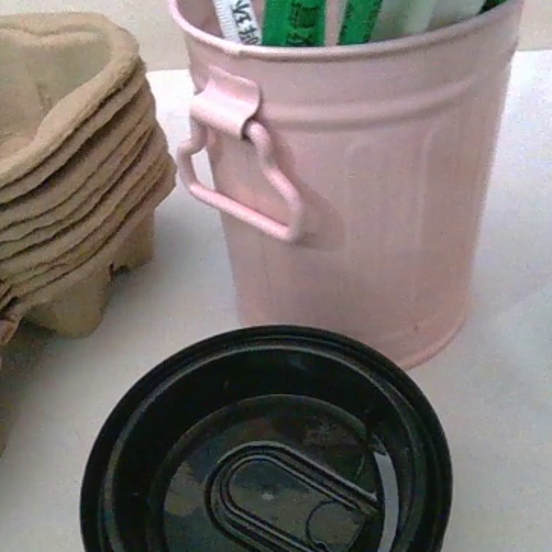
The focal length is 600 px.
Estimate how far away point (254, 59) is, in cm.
13.2
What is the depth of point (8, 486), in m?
0.200
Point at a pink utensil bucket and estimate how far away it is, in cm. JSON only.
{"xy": [351, 152], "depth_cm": 14.3}
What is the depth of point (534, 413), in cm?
19.4
